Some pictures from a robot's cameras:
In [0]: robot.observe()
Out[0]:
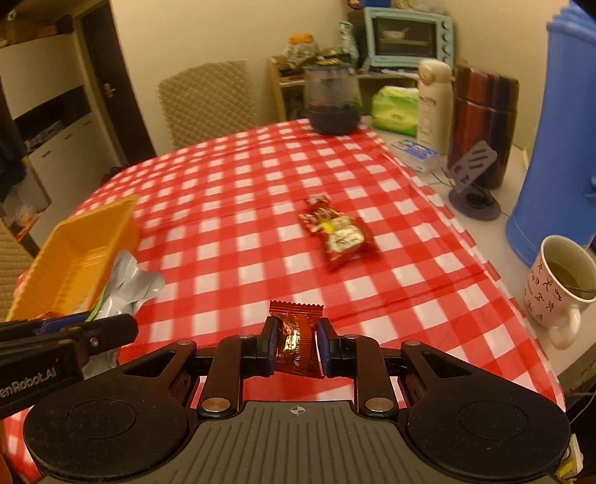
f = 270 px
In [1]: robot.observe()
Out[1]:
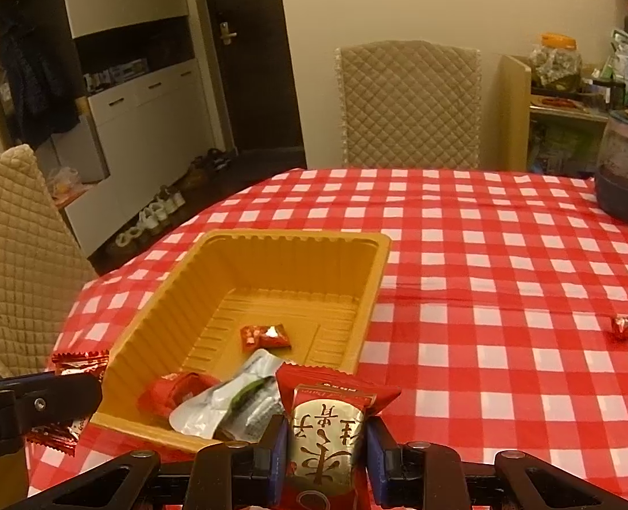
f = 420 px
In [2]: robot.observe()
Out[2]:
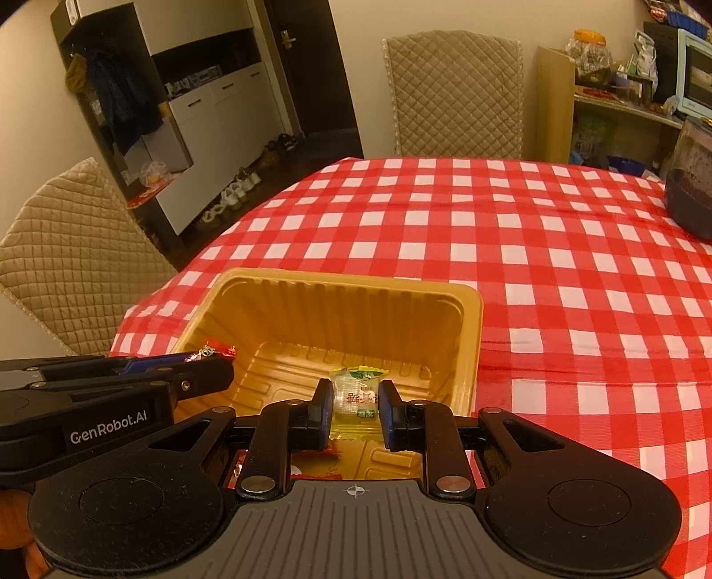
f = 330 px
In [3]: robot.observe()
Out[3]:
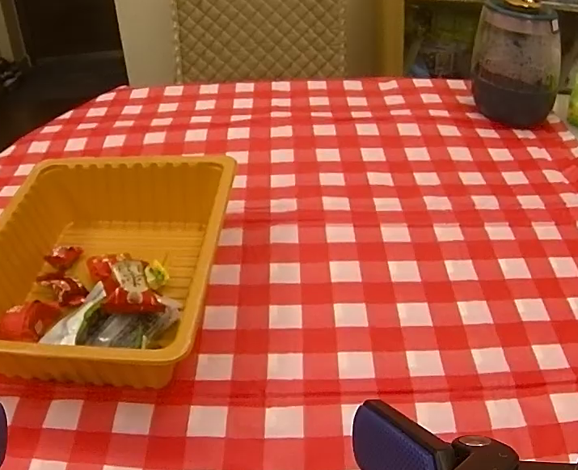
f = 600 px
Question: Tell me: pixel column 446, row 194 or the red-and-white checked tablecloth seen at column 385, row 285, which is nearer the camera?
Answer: The red-and-white checked tablecloth seen at column 385, row 285.

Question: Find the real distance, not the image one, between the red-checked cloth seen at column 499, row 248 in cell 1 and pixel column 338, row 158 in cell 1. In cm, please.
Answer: ~119 centimeters.

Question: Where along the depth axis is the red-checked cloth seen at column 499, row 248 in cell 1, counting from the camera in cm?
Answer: ~51 centimeters.

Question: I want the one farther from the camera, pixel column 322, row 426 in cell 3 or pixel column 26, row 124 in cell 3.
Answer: Pixel column 26, row 124 in cell 3.

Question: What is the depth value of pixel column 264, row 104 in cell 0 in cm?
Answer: ~132 centimeters.

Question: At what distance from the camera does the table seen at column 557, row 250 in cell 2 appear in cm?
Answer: ~31 centimeters.

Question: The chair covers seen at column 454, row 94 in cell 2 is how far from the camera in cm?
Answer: ~85 centimeters.

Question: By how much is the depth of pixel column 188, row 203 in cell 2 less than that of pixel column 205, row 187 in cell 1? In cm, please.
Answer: 104 centimeters.

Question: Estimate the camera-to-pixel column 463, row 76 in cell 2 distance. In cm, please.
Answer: ~80 centimeters.

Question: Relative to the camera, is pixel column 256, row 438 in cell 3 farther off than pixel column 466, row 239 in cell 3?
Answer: No.

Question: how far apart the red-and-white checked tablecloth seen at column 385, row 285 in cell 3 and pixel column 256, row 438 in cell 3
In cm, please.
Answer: ~20 centimeters.

